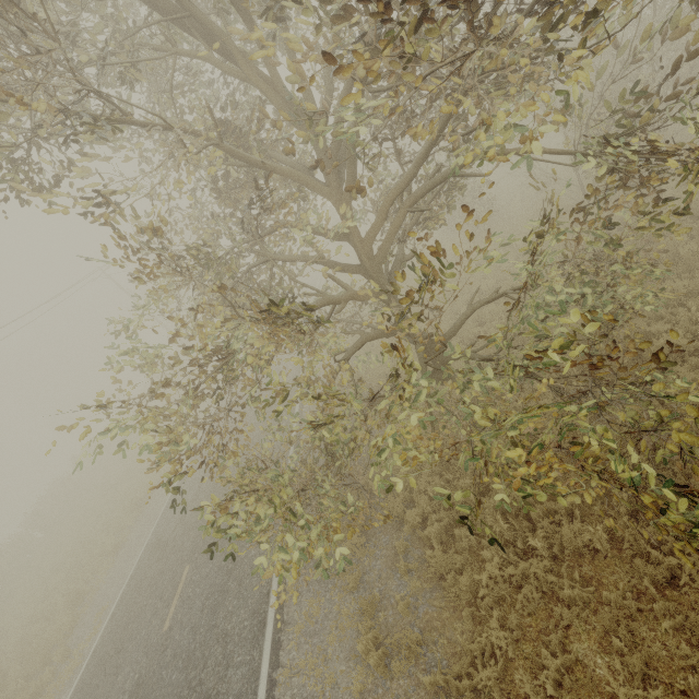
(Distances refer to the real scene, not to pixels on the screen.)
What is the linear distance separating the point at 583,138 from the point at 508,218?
743cm

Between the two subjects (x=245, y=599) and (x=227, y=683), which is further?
(x=245, y=599)

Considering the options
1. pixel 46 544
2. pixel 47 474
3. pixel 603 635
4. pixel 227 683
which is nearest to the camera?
pixel 603 635

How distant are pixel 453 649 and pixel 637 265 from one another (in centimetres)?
769

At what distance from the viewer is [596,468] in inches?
143

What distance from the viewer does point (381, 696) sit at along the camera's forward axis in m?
5.58

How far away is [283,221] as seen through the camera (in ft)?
22.3

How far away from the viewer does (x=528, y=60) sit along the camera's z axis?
275 cm

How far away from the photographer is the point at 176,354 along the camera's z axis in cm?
653

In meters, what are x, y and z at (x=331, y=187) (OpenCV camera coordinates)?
(-0.32, -2.88, 6.21)

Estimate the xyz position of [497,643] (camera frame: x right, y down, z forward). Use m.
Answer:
(2.24, 4.46, 5.30)

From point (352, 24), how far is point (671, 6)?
662 inches

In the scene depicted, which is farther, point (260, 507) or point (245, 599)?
point (245, 599)

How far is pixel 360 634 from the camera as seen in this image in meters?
6.50

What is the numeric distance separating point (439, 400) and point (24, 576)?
86.8 feet

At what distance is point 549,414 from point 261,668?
8.01m

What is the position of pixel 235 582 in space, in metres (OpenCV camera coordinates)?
(-2.97, 6.07, 9.10)

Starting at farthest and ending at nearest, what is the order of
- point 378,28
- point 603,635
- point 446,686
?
point 446,686
point 603,635
point 378,28

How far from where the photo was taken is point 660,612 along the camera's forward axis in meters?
4.61

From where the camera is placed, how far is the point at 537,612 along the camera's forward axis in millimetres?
5391

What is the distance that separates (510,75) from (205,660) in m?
11.3

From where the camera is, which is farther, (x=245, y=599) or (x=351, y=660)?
(x=245, y=599)
